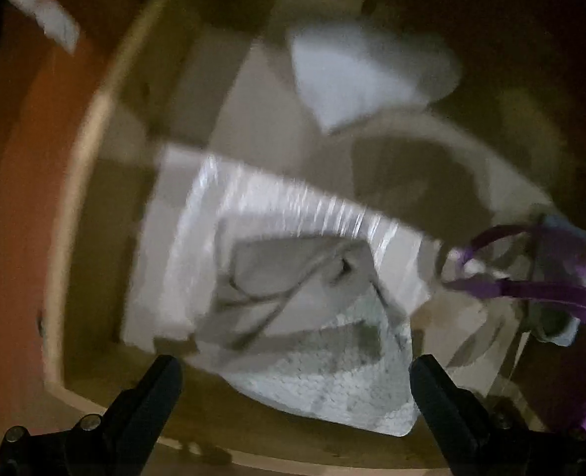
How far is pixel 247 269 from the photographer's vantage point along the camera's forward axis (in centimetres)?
17.3

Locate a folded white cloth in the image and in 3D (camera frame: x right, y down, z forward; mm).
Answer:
(363, 70), at (42, -104, 165)

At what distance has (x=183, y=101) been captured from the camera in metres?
0.160

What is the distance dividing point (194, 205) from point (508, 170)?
0.224 meters

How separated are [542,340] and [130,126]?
33.5 cm

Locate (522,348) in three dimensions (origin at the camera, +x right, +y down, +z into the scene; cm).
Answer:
(20.6, 9.2, 20.5)

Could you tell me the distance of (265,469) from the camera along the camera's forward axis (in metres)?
0.124

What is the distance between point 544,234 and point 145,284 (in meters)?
0.306

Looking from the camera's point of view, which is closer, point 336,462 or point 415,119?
point 336,462

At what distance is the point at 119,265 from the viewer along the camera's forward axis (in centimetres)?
15.0

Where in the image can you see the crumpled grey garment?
(308, 313)

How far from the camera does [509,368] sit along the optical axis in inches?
8.07

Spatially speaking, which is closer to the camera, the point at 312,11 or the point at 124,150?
the point at 124,150

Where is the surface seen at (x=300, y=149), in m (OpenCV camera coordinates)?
(0.004, -0.052, 0.173)

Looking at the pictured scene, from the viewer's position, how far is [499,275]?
7.66 inches

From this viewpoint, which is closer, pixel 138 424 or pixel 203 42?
pixel 138 424

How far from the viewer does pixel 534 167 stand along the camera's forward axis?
0.632 feet

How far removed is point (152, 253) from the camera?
16.7 centimetres

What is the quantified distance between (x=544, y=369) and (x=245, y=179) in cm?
29.6
